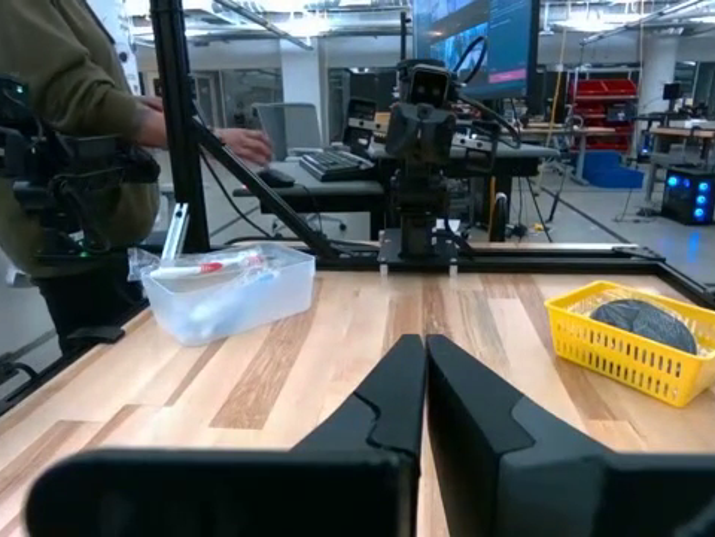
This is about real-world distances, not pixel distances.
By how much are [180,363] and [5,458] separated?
16.3cm

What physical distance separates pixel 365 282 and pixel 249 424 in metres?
0.35

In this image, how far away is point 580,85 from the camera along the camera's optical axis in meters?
4.56

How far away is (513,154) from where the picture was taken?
1.20 metres

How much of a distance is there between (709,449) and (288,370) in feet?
1.19

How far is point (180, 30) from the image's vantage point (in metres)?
0.69

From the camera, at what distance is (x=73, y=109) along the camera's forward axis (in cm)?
68.7

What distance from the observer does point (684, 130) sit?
13.262 ft

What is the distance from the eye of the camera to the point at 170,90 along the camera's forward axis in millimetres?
705

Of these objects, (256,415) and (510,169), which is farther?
(510,169)

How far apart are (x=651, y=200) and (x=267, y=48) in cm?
383.8

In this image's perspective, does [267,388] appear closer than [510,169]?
Yes

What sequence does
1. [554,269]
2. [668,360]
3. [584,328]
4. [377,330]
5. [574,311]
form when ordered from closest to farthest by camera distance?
[668,360]
[584,328]
[574,311]
[377,330]
[554,269]

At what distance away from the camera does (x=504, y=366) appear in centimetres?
47.6

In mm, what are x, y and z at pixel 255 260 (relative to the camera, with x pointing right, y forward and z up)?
(-132, 635, 11)

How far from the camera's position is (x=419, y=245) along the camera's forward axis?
0.75 m

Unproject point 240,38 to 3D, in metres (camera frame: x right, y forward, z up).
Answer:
(-1.013, 4.238, 2.003)
